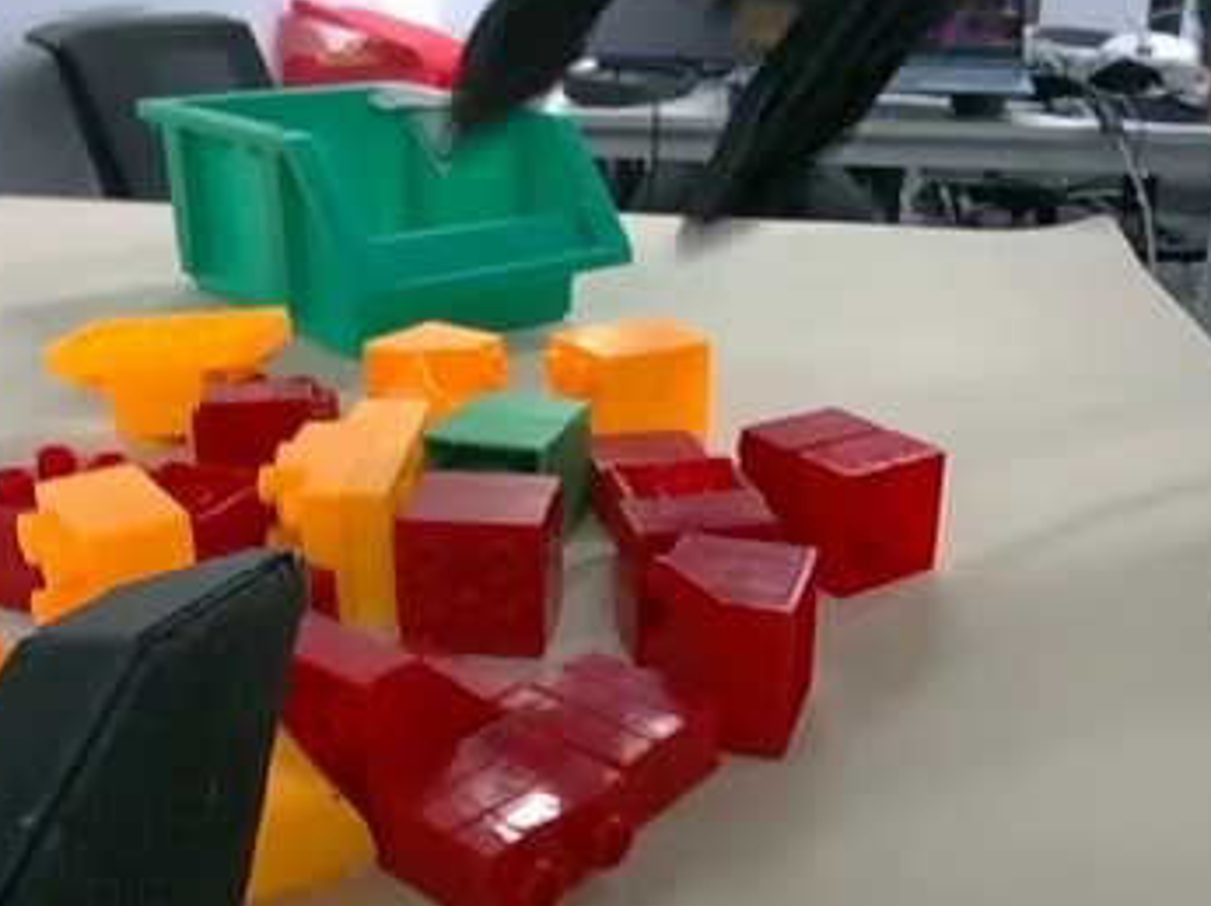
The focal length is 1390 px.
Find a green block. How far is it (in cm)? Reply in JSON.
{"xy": [509, 428], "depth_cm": 37.5}
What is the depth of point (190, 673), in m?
0.08
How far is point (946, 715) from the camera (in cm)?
29.9
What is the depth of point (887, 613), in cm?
34.4
